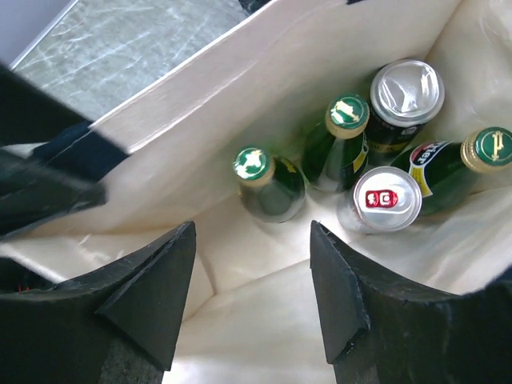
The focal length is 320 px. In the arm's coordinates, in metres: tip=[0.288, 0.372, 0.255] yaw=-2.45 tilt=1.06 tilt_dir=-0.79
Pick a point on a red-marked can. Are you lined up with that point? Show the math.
Red-marked can: at (382, 203)
Spot straight below the gripper: (290, 239)
Offset right in the image ≈ 0.083 m
Offset up in the image ≈ 0.025 m
Image right, in the arm's axes = (cos(yaw), sin(yaw)) = (cos(-2.45), sin(-2.45)) = (-0.770, -0.638)
Image up, in the arm's axes = (-sin(yaw), cos(yaw)) = (0.638, -0.770)
Move = offset right * image right + offset up * image up = 0.083 * (-0.770, -0.638) + 0.025 * (0.638, -0.770) = (-0.048, -0.072) m
Target = tip + move = (0.288, 0.372) + (-0.048, -0.072) = (0.240, 0.300) m
Length of the move = sqrt((-0.048)^2 + (-0.072)^2) = 0.087 m
Lined up (within 0.02 m)? 0.087 >= 0.02, so no
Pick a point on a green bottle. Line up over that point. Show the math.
Green bottle: at (334, 159)
Spot straight below the gripper: (290, 239)
Offset right in the image ≈ 0.048 m
Offset up in the image ≈ 0.064 m
Image right, in the arm's axes = (cos(yaw), sin(yaw)) = (cos(-2.45), sin(-2.45)) = (-0.770, -0.638)
Image up, in the arm's axes = (-sin(yaw), cos(yaw)) = (0.638, -0.770)
Move = offset right * image right + offset up * image up = 0.048 * (-0.770, -0.638) + 0.064 * (0.638, -0.770) = (0.004, -0.080) m
Target = tip + move = (0.288, 0.372) + (0.004, -0.080) = (0.292, 0.292) m
Length of the move = sqrt(0.004^2 + (-0.080)^2) = 0.080 m
Already lined up (within 0.02 m)? 0.080 >= 0.02, so no
